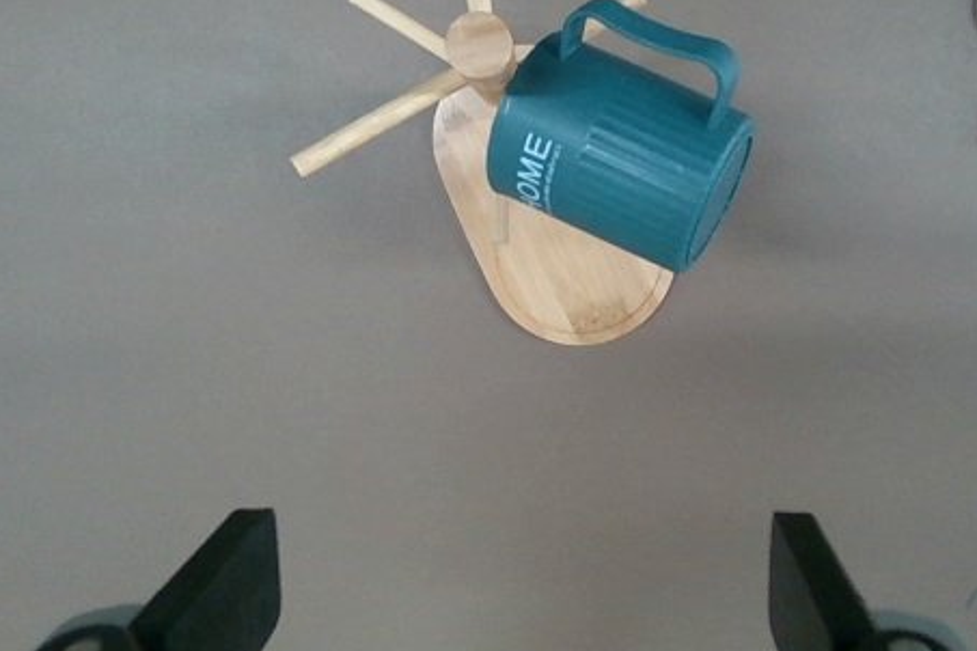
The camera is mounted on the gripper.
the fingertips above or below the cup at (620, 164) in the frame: below
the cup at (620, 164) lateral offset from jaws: 3 centimetres to the right
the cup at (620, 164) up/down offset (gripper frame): 8 centimetres up
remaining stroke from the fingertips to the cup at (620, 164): 19 centimetres
